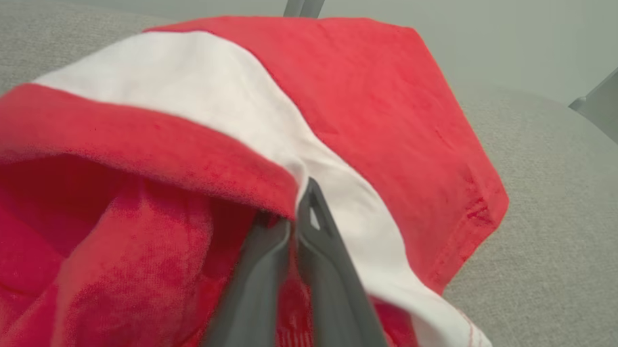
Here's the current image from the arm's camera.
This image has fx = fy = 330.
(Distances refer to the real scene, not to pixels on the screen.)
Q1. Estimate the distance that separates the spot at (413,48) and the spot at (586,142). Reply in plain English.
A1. Approximately 39.5 centimetres.

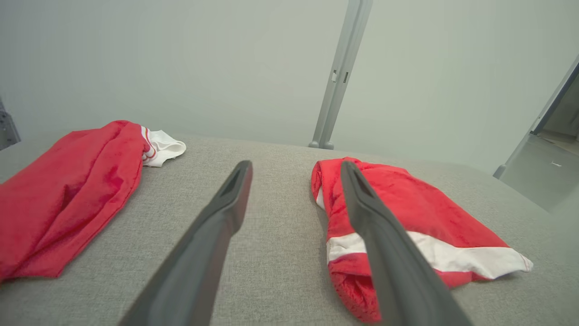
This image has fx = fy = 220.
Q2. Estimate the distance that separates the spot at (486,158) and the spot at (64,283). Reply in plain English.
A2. Approximately 147.3 centimetres.

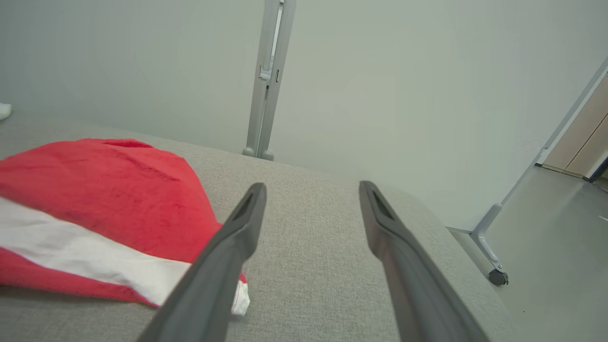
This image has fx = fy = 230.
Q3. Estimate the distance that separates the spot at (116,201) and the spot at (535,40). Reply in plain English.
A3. Approximately 109.1 centimetres.

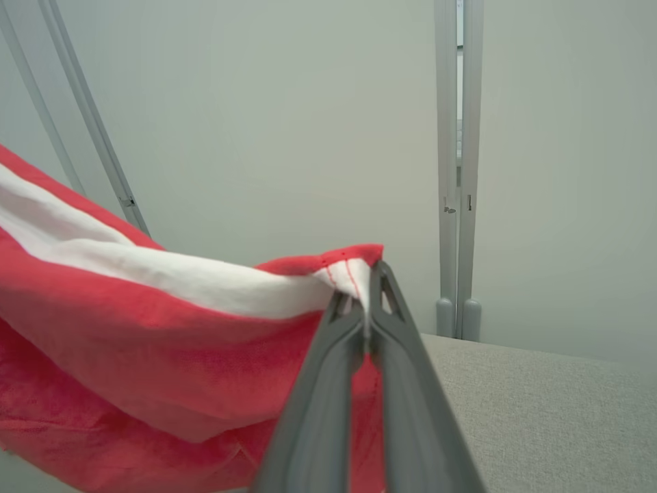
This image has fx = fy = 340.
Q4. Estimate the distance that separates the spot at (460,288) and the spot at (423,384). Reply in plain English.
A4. Approximately 79.6 centimetres.

